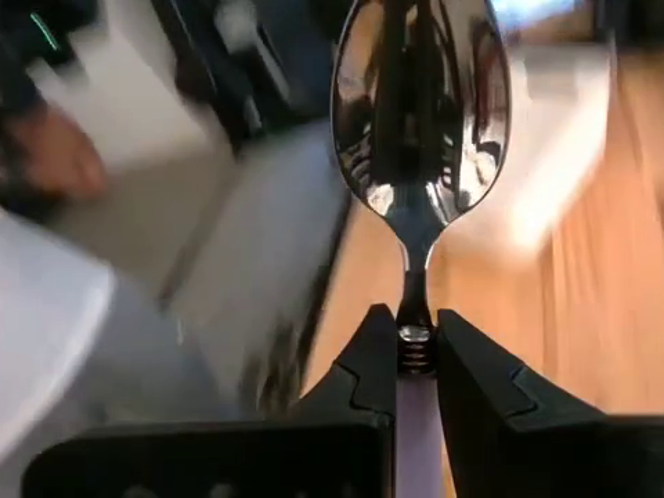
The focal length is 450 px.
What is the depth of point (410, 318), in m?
0.100
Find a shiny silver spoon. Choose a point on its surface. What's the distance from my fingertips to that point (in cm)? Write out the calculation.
Where the fingertips would meet: at (425, 324), depth ~ 10.9 cm
Shiny silver spoon: at (421, 75), depth ~ 9.9 cm
Forward = object depth - fingertip depth = 9.9 - 10.9 = -1.0 cm
Right of the fingertips ~ -0.2 cm
Down from the fingertips ~ -5.7 cm
Straight-line distance = sqrt(forward**2 + right**2 + down**2) = sqrt((-1.0)**2 + (-0.2)**2 + (-5.7)**2) = 5.8 cm
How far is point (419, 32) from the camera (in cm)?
9.6
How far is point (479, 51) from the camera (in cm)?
9.9
